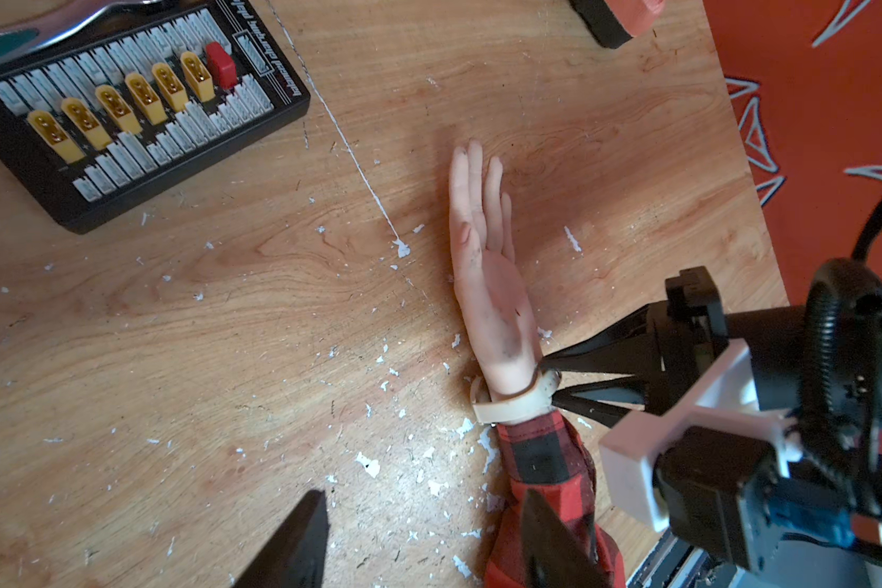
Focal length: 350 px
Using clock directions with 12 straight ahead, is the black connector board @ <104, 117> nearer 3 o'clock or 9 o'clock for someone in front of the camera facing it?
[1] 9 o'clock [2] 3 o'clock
2
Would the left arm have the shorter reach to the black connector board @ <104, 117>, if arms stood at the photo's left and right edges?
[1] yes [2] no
1
